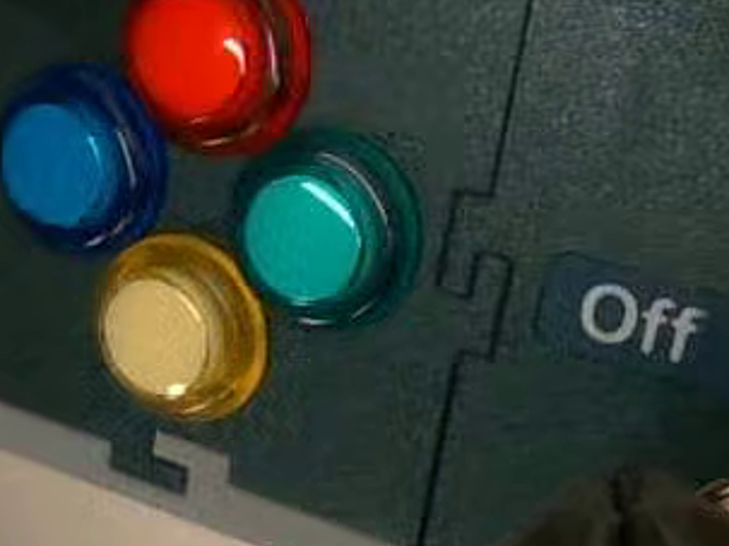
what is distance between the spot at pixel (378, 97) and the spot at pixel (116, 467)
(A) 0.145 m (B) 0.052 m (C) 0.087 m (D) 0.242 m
C
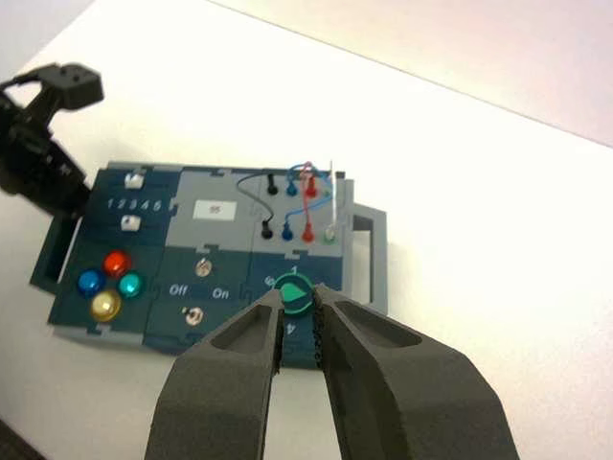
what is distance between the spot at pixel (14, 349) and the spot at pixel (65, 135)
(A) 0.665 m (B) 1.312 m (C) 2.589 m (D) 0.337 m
D
